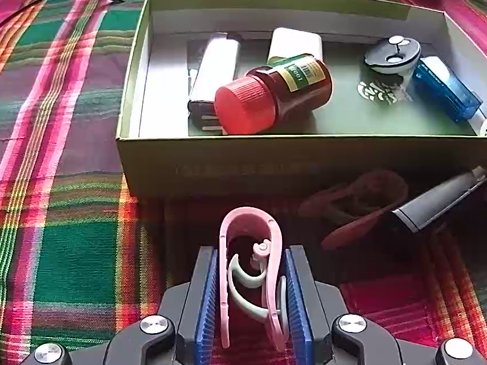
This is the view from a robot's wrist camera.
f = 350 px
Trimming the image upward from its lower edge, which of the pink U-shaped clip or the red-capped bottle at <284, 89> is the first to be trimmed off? the pink U-shaped clip
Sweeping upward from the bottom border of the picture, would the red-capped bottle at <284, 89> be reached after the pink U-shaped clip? yes
